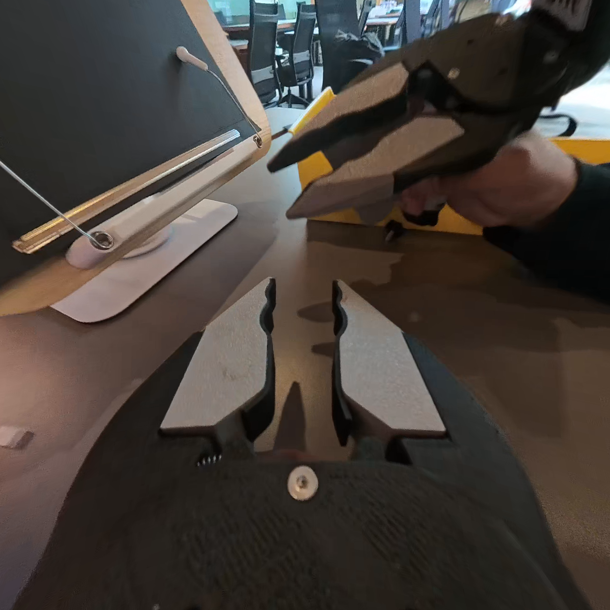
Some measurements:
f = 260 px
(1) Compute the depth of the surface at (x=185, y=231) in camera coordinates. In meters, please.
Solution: Approximately 0.322 m.
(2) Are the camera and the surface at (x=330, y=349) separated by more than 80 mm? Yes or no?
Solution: Yes.
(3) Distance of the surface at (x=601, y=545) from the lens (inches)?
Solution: Maybe 4.9 in.
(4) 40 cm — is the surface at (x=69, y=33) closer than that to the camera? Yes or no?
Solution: Yes.
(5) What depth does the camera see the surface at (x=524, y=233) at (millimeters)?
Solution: 211 mm, roughly.
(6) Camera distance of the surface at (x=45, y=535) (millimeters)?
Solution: 137 mm from the camera.
